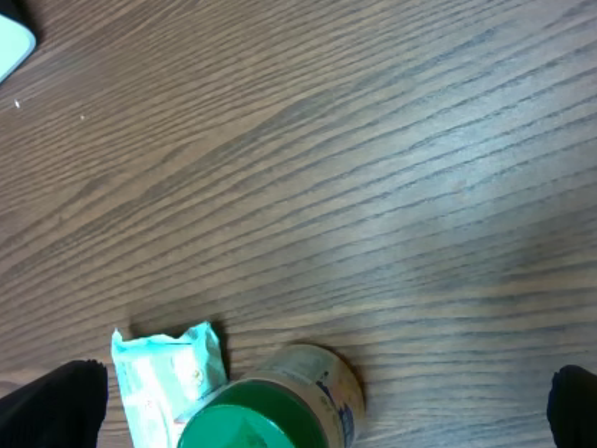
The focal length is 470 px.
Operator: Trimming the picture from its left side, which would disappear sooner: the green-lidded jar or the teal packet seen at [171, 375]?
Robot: The teal packet.
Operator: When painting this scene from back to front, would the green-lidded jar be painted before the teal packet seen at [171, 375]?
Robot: No.
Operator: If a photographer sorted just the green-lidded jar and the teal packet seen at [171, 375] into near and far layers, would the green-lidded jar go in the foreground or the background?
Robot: The foreground.
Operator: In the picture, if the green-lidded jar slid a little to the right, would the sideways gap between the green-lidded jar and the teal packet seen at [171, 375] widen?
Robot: Yes.
